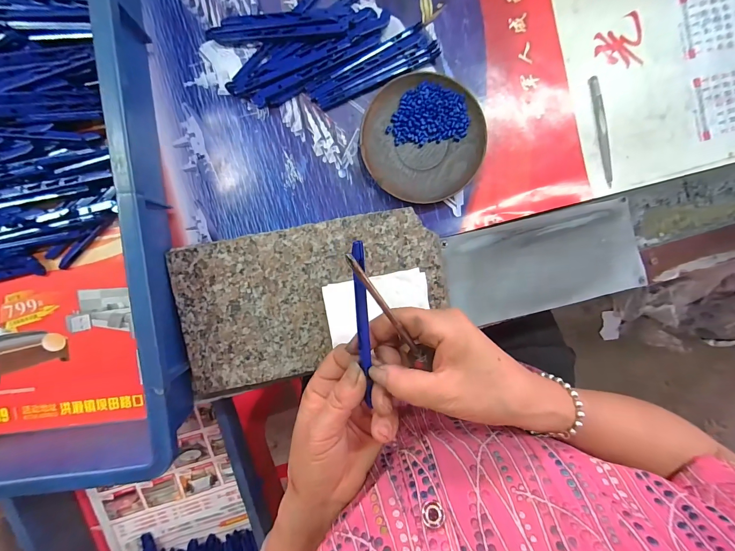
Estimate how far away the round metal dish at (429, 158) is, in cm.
30.5
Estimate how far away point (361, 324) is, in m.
0.21
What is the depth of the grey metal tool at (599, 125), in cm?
31.9
